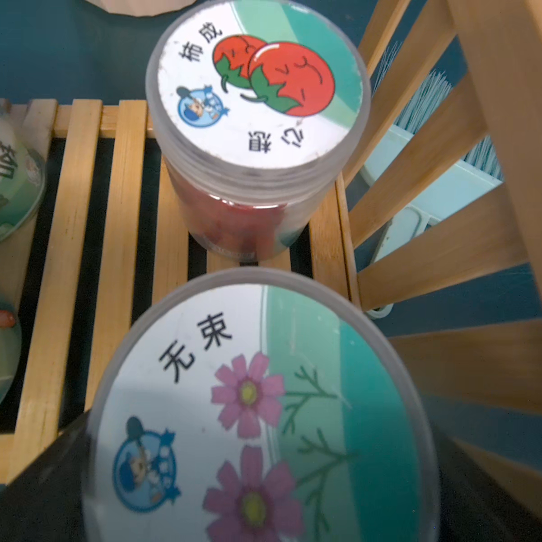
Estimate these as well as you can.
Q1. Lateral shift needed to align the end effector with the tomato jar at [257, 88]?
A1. right 0.6 centimetres

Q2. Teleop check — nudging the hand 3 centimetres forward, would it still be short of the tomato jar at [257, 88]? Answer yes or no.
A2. yes

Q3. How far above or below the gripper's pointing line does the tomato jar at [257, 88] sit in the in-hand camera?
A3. up 8.9 centimetres

